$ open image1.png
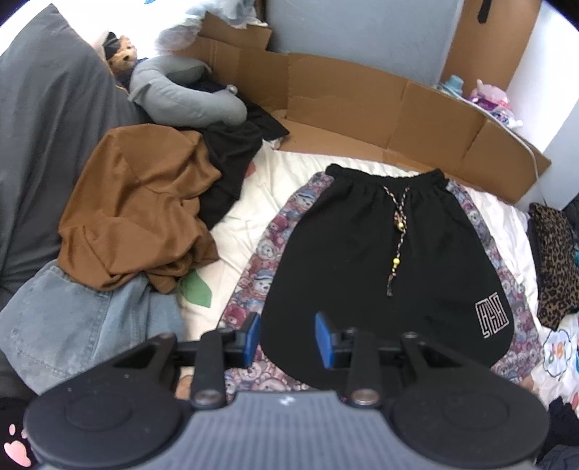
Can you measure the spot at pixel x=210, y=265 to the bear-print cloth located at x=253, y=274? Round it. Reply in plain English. The straight-line distance between the spot at pixel x=210, y=265 and the bear-print cloth located at x=253, y=274 is 8 cm.
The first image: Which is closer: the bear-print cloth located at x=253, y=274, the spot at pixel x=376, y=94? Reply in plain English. Between the bear-print cloth located at x=253, y=274 and the spot at pixel x=376, y=94, the lens is nearest to the bear-print cloth located at x=253, y=274.
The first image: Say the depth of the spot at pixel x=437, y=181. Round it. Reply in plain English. Seen from the camera, the spot at pixel x=437, y=181 lies at a depth of 53 cm.
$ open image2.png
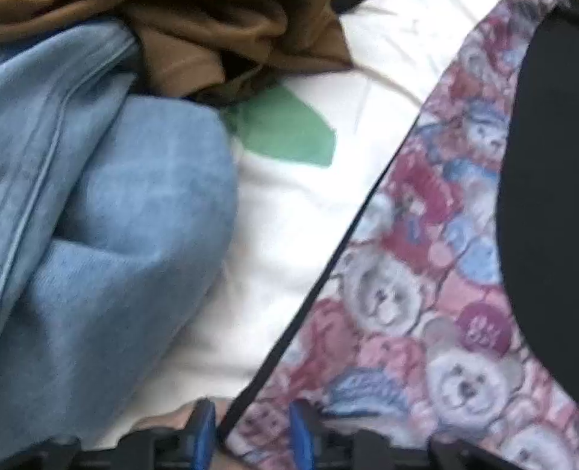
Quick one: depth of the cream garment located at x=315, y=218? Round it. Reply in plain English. From the lens, the cream garment located at x=315, y=218 is about 20 cm away.
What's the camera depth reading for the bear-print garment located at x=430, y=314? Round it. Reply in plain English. Relative to the camera, the bear-print garment located at x=430, y=314 sits at a depth of 17 cm.
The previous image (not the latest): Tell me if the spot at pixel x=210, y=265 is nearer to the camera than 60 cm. Yes
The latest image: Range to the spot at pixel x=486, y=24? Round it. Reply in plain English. The estimated depth of the spot at pixel x=486, y=24 from the camera is 27 cm.
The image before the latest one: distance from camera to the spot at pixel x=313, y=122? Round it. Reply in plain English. Seen from the camera, the spot at pixel x=313, y=122 lies at a depth of 68 cm.
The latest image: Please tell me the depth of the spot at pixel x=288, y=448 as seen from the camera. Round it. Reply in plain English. From the lens, the spot at pixel x=288, y=448 is about 14 cm away.
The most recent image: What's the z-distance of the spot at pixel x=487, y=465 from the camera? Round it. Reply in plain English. Along the camera's viewing axis, the spot at pixel x=487, y=465 is 8 cm out.
